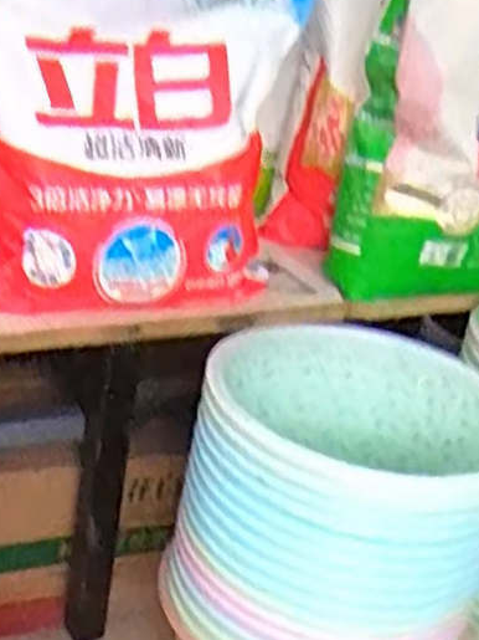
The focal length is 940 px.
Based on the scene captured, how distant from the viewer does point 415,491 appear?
71.6cm

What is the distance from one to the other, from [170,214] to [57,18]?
0.176 metres

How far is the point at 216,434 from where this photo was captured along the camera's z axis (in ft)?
2.405

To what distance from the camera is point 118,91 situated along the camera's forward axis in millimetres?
788

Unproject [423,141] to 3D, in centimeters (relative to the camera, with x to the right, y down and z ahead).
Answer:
(16.6, -16.0, 89.2)

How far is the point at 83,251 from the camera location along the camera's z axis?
77.1cm

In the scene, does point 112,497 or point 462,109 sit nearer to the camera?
point 462,109

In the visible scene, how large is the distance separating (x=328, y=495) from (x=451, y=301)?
1.045ft

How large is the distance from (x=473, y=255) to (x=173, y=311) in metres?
0.305

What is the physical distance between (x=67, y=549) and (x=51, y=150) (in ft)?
1.704

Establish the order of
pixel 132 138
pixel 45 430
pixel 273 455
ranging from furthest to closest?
1. pixel 45 430
2. pixel 132 138
3. pixel 273 455

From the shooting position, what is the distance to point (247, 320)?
855 mm

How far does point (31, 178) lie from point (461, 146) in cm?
38.5

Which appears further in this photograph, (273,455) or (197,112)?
(197,112)

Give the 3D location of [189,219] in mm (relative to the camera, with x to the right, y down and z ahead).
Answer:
(-43, -84, 802)

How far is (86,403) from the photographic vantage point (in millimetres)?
986

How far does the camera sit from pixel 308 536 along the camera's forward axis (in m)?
0.727

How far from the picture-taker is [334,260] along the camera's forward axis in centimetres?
91.4

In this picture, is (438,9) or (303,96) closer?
(438,9)

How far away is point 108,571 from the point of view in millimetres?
1085

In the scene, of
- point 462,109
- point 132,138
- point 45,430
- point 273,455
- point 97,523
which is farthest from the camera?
point 97,523

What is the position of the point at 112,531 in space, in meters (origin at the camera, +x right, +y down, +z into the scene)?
(-0.147, 0.244, 1.069)

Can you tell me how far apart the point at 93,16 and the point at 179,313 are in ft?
0.825
